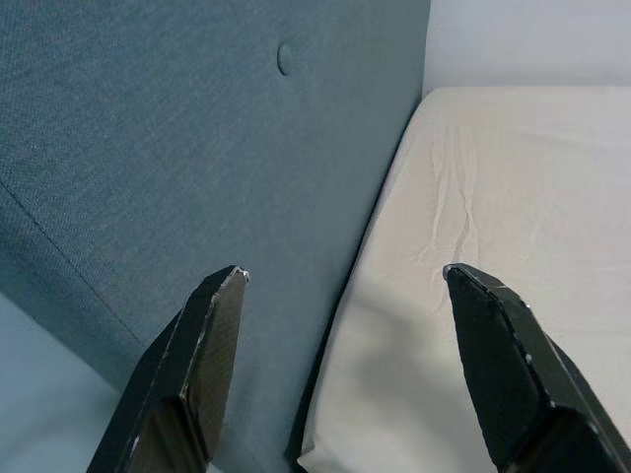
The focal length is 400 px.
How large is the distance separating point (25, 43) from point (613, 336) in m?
0.56

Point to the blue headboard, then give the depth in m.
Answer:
[197, 148], 0.219 m

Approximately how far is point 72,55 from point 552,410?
0.599ft

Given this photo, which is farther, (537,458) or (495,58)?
(495,58)

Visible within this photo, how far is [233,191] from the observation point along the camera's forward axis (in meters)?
0.26

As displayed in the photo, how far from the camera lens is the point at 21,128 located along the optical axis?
0.14 m

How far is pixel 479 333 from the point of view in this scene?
91 millimetres

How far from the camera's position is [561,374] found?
70 millimetres

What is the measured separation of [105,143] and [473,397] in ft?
0.55

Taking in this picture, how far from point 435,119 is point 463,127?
6.4cm

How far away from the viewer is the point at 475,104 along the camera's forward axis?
84.0 centimetres

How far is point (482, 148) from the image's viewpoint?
0.73m

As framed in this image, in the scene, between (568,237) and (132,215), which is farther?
(568,237)

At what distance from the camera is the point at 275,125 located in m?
0.29

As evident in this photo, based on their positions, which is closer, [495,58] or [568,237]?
[568,237]

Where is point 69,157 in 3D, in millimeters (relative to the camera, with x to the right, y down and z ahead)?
(-98, -30, 156)

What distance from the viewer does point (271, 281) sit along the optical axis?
33.5 centimetres

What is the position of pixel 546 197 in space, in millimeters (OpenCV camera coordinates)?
(350, -55, 612)
